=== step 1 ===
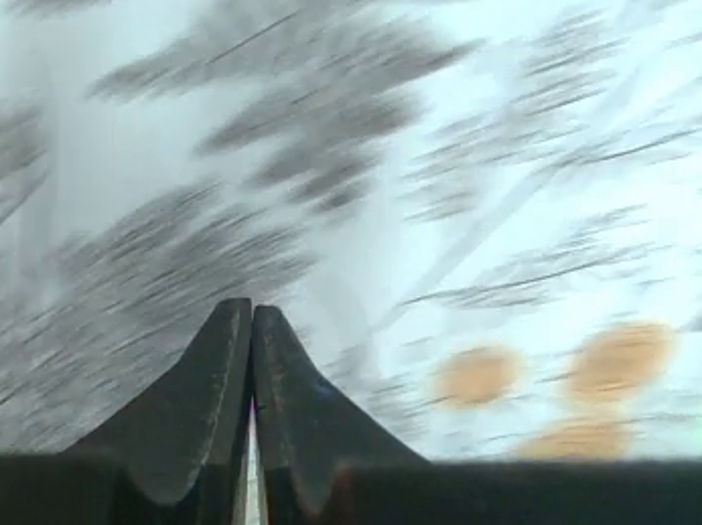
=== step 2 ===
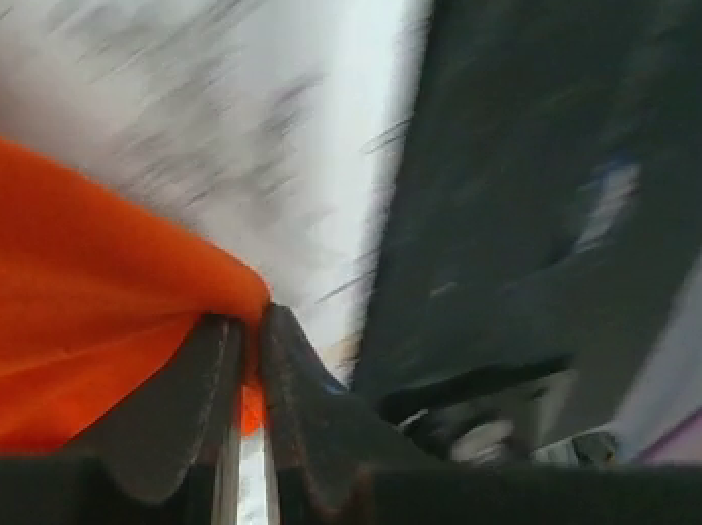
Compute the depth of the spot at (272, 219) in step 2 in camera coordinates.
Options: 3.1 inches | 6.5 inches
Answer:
6.5 inches
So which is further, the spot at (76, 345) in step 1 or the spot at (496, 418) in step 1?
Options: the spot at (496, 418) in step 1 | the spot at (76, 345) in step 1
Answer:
the spot at (496, 418) in step 1
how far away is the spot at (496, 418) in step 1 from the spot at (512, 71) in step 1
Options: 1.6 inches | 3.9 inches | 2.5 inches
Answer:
3.9 inches
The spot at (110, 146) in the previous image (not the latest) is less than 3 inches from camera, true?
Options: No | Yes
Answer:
No
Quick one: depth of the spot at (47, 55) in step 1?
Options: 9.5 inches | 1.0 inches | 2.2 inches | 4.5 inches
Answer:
4.5 inches
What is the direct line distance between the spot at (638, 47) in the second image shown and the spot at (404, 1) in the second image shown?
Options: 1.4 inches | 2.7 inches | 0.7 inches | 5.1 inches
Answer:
2.7 inches
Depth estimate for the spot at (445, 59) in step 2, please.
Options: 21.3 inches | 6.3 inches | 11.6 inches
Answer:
6.3 inches
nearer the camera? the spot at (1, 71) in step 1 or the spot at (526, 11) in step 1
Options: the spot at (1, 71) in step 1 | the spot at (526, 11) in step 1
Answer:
the spot at (1, 71) in step 1
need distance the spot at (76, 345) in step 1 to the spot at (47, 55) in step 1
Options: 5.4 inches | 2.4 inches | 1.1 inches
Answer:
2.4 inches
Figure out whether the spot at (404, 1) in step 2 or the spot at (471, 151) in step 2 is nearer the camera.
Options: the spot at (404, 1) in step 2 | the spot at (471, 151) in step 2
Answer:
the spot at (404, 1) in step 2
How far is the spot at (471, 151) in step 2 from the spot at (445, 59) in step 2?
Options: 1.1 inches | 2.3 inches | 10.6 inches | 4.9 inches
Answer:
1.1 inches
